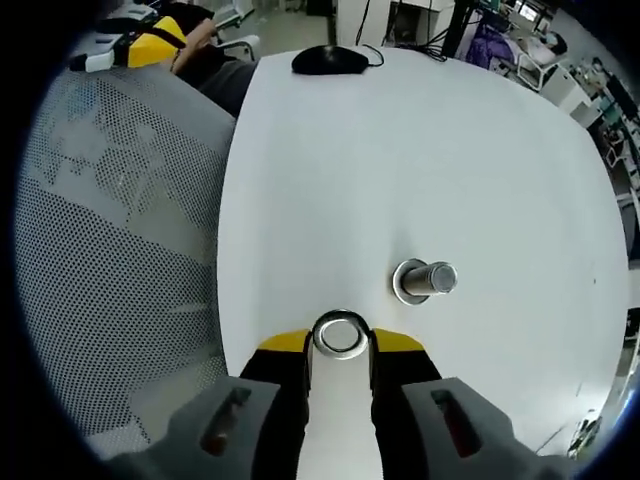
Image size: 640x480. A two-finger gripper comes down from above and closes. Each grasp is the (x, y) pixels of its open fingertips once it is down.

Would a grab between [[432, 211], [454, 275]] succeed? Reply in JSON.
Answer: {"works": false, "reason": "slips"}

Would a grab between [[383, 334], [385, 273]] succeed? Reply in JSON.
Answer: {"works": false, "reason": "misses"}

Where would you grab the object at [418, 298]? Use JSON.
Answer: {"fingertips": [[418, 251], [423, 309]]}

